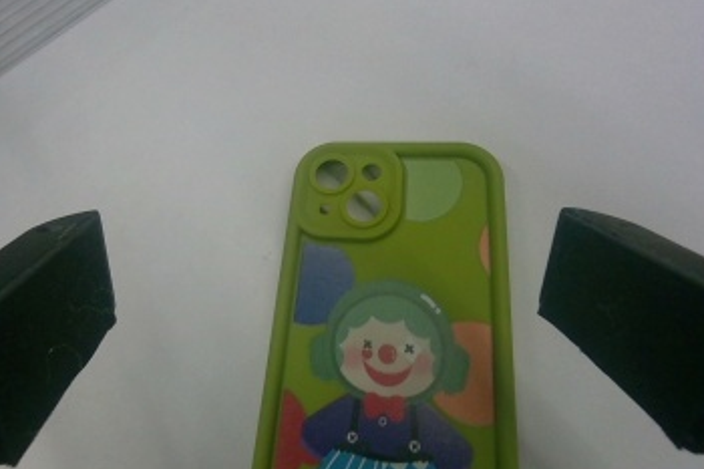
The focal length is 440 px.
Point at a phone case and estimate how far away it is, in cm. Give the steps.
Pixel: (389, 393)
Edges: (276, 308), (507, 308)
Size in the image = 507 - 276 = 231 px
Actual size ≈ 7.4 cm
Distance = focal length · actual size / size in the image = 440 · 7.4 / 231 = 14.1 cm
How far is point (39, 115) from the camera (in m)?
0.23
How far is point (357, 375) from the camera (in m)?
0.14
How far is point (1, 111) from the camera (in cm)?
23.4
